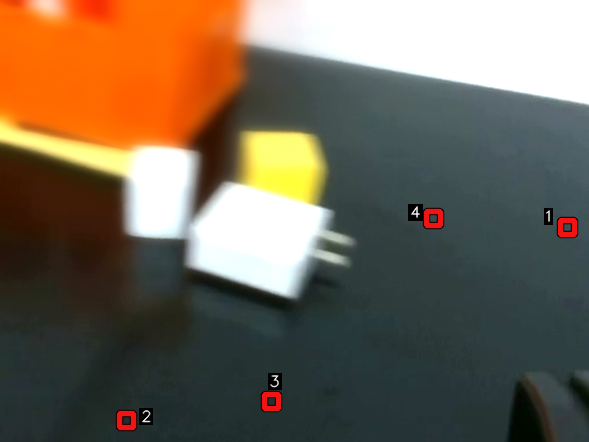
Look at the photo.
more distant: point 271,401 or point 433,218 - Point 433,218
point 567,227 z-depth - 42.1 centimetres
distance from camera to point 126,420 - 25.6 centimetres
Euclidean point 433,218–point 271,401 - 17.1 centimetres
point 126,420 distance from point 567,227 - 28.8 centimetres
